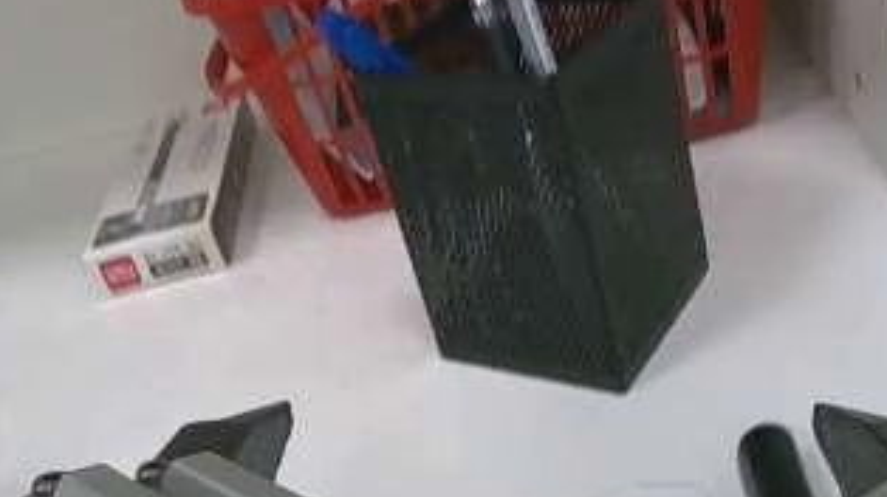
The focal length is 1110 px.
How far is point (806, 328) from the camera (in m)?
0.345
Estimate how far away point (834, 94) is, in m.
0.463
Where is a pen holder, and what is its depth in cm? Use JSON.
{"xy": [549, 213], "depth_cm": 31.2}
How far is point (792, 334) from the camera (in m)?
0.345
